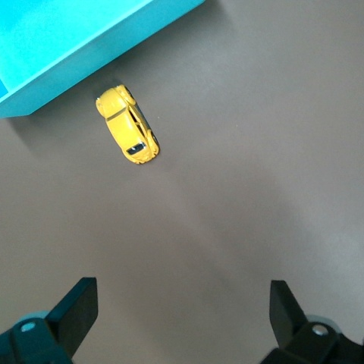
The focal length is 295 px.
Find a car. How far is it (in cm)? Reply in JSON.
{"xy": [127, 132], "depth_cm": 37.3}
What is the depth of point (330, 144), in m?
0.389
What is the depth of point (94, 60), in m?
0.353
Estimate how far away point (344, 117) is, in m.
0.380
